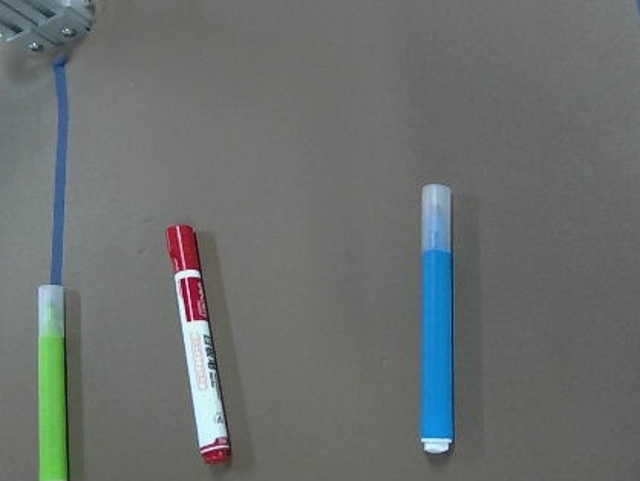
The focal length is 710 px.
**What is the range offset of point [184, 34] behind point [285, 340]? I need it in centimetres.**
10.7

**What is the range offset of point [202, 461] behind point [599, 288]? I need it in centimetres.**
8.3

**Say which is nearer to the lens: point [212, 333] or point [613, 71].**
point [613, 71]

